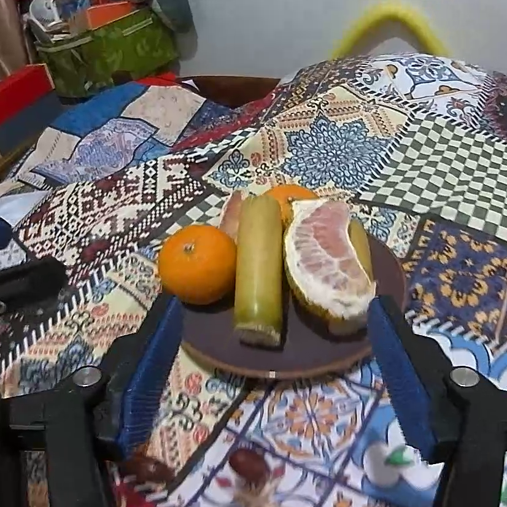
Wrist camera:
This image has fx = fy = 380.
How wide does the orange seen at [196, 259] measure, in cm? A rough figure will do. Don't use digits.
Six centimetres
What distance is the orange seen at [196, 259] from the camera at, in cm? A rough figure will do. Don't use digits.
Twenty-seven centimetres
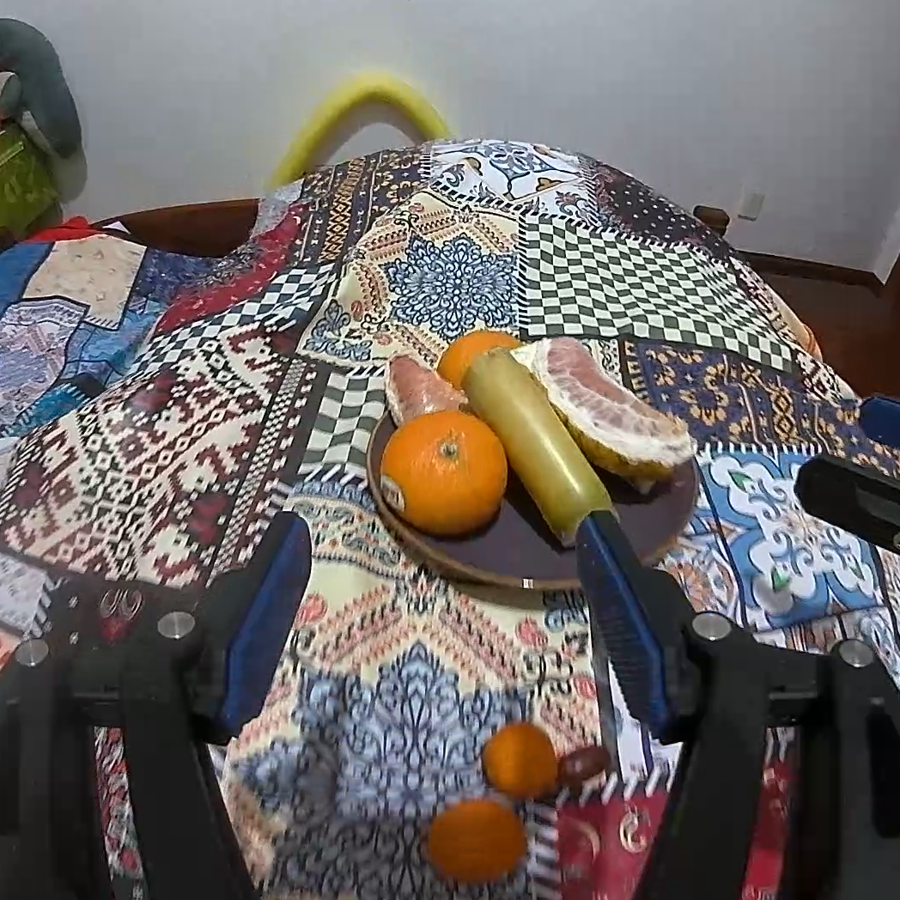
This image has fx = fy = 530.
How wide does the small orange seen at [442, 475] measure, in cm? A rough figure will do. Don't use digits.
Six centimetres
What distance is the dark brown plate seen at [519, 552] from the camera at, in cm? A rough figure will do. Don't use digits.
Twenty-five centimetres
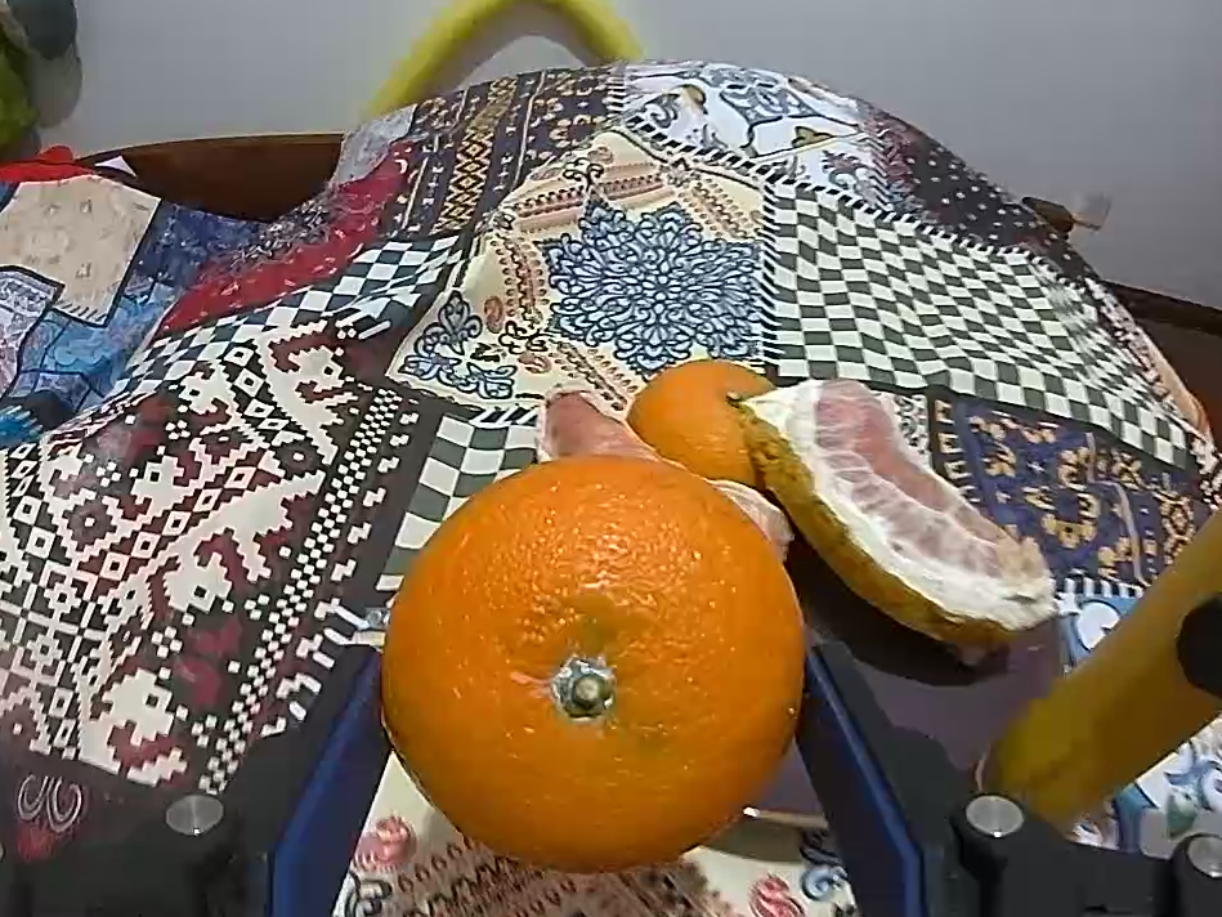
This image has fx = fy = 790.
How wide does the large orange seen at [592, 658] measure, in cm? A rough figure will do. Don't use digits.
Six centimetres
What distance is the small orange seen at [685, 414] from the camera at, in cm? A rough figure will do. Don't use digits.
Twenty-seven centimetres
